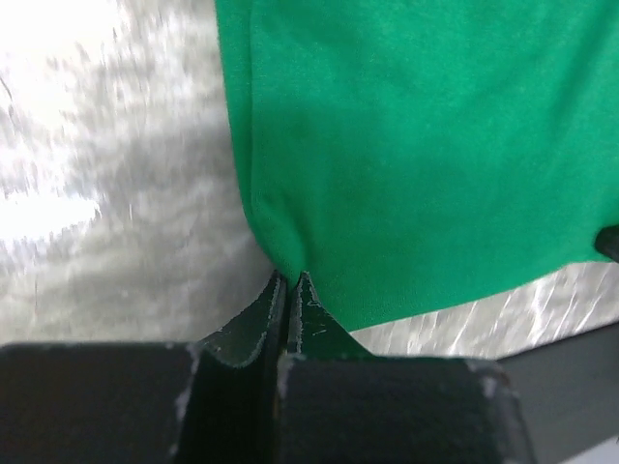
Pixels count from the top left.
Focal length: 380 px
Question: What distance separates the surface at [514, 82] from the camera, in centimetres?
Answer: 16.2

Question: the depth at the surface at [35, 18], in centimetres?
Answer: 10.1

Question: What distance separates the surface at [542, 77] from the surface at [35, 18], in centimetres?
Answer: 19.0

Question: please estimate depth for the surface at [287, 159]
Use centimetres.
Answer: 13.7

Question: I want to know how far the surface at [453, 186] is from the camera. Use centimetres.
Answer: 16.7

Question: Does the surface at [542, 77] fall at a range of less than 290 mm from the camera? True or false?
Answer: True

